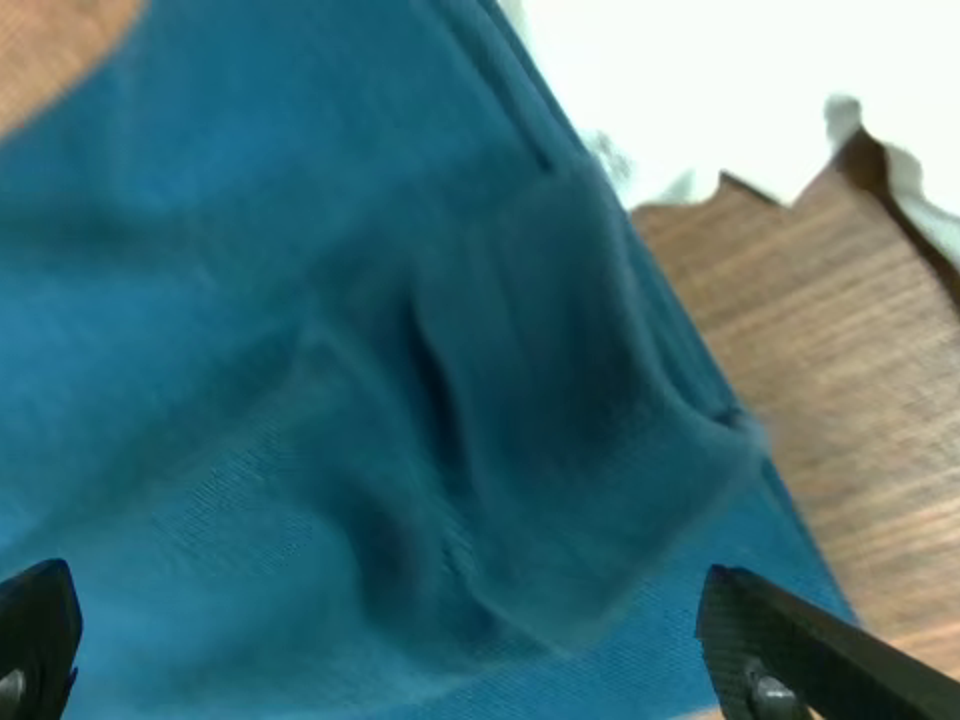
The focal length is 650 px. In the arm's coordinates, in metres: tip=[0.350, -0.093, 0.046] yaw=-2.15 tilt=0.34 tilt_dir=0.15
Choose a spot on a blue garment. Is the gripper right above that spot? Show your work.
Blue garment: at (263, 357)
Spot straight below the gripper: (456, 475)
Error right in the picture ≈ -0.046 m
Error up in the picture ≈ 0.025 m
Picture right, in the arm's axes = (cos(yaw), sin(yaw)) = (cos(-2.15), sin(-2.15)) = (-0.547, -0.837)
Picture up, in the arm's axes = (-sin(yaw), cos(yaw)) = (0.837, -0.547)
Move = error right × picture right + error up × picture up = -0.046 × (-0.547, -0.837) + 0.025 × (0.837, -0.547) = (0.046, 0.025) m
Goal = tip + move = (0.350, -0.093) + (0.046, 0.025) = (0.396, -0.068) m
Length of the move = √(0.046² + 0.025²) = 0.052 m
Lined up (within 0.02 m)? 0.052 ≥ 0.02, so no
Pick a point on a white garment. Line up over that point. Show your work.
White garment: at (709, 89)
Spot straight below the gripper: (456, 475)
Error right in the picture ≈ 0.046 m
Error up in the picture ≈ 0.079 m
Picture right, in the arm's axes = (cos(yaw), sin(yaw)) = (cos(-2.15), sin(-2.15)) = (-0.547, -0.837)
Picture up, in the arm's axes = (-sin(yaw), cos(yaw)) = (0.837, -0.547)
Move = error right × picture right + error up × picture up = 0.046 × (-0.547, -0.837) + 0.079 × (0.837, -0.547) = (0.041, -0.082) m
Goal = tip + move = (0.350, -0.093) + (0.041, -0.082) = (0.391, -0.175) m
Length of the move = √(0.041² + (-0.082)²) = 0.092 m
Lined up already (within 0.02 m)? 0.092 ≥ 0.02, so no
